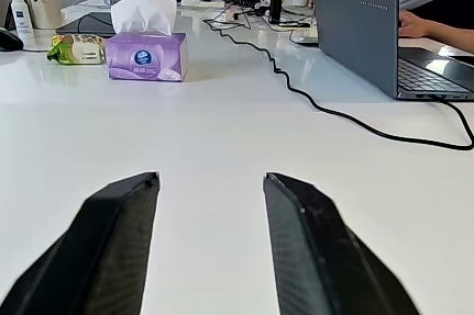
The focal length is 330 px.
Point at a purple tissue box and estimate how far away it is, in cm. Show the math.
Pixel: (136, 56)
Opposite edges: (106, 57), (186, 57)
Apparent size = 186 - 106 = 80 px
Physical size ≈ 13.2 cm
Distance = focal length · physical size / apparent size = 330 · 13.2 / 80 = 54.5 cm
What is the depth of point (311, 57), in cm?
72.1
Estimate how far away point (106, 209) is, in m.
0.071
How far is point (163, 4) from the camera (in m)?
0.563
